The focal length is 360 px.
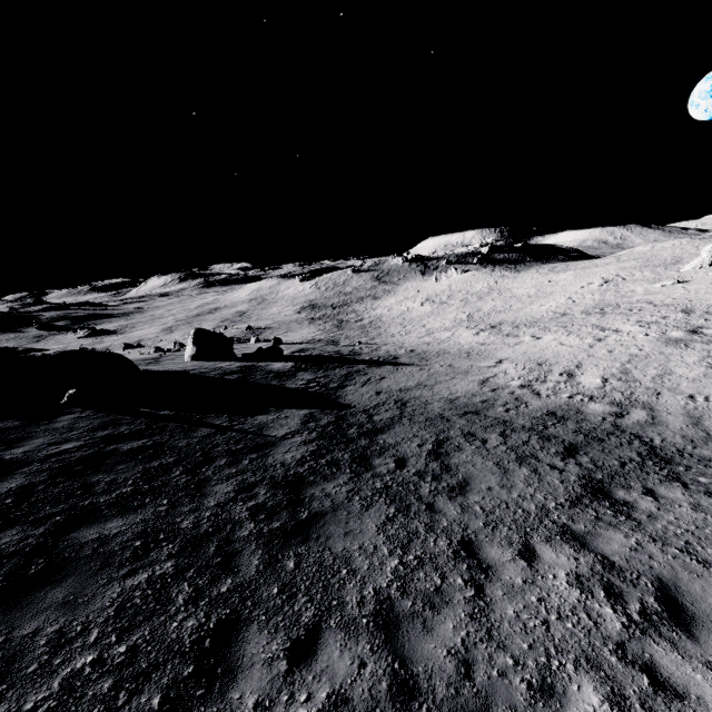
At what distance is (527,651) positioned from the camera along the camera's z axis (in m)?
4.49

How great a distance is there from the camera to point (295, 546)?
20.7 feet

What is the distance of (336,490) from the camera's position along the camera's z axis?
27.2 ft

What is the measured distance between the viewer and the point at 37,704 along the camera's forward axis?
11.8 feet

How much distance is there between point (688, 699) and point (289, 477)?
23.7 feet

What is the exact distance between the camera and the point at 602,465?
31.6 feet

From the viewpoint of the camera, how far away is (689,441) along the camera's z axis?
35.3 ft

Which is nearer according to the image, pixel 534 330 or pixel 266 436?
pixel 266 436

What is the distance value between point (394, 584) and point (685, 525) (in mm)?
5963

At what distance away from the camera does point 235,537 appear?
6.40 m

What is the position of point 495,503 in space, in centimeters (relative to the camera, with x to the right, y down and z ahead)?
(313, 330, 798)

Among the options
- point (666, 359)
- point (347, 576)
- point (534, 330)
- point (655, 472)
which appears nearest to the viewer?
point (347, 576)

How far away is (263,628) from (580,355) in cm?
2280

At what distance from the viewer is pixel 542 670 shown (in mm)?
4250

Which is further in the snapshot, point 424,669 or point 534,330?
point 534,330

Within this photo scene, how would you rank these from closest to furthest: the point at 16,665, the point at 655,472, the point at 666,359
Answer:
1. the point at 16,665
2. the point at 655,472
3. the point at 666,359

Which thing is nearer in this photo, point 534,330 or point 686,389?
point 686,389

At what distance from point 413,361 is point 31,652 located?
74.6 ft

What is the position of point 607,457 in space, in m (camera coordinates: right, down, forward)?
(7.14, 2.89, 10.09)

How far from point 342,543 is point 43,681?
4071mm

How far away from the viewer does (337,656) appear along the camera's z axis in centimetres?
434

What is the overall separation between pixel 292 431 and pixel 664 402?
14.1 meters

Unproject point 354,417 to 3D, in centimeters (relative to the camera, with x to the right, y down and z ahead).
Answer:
(-6, 236, 1363)
